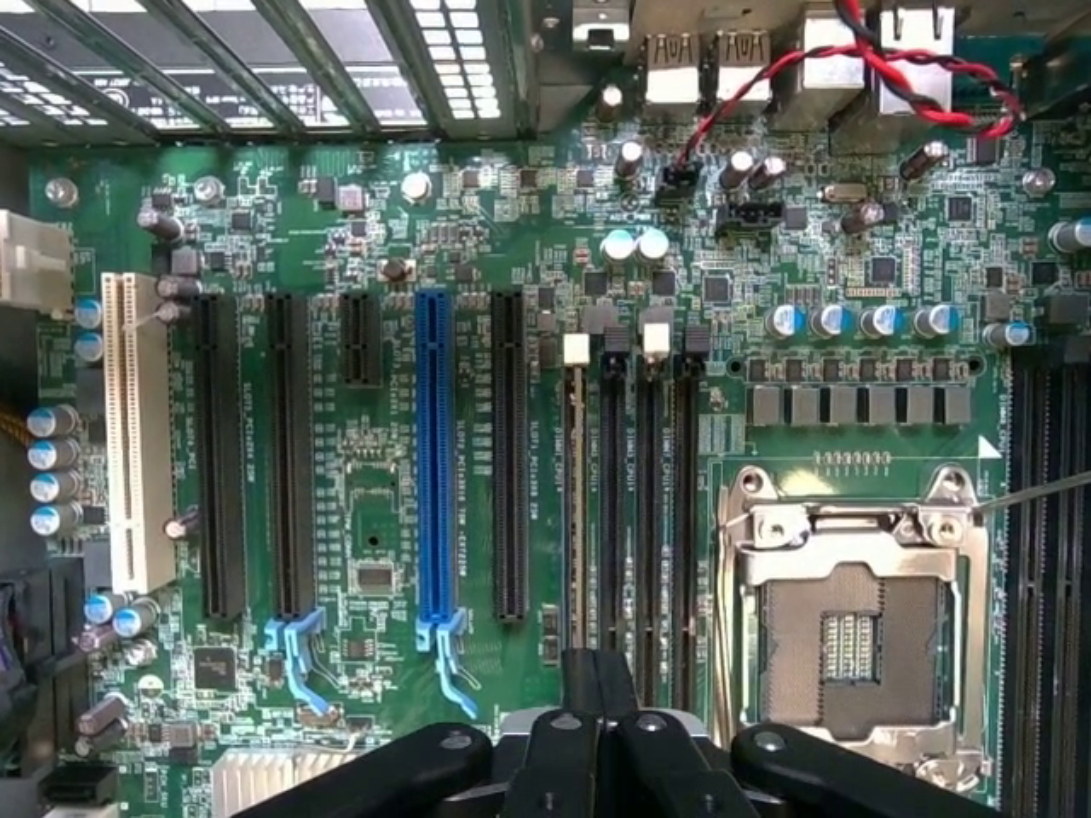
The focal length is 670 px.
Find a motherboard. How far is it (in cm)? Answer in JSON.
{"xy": [430, 418], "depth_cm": 18.3}
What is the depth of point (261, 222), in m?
0.19
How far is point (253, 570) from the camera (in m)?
0.19
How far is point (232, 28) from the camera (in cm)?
18.8
